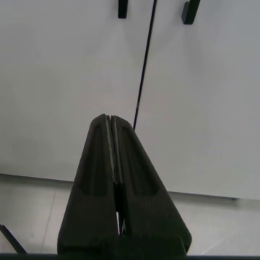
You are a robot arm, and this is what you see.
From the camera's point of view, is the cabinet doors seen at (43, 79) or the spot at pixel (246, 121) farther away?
The spot at pixel (246, 121).

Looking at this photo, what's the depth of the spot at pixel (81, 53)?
33.4 cm.

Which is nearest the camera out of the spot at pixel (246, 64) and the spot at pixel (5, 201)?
The spot at pixel (246, 64).

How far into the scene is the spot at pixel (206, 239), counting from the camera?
66.2 cm.

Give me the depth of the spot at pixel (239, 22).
31.2 cm.

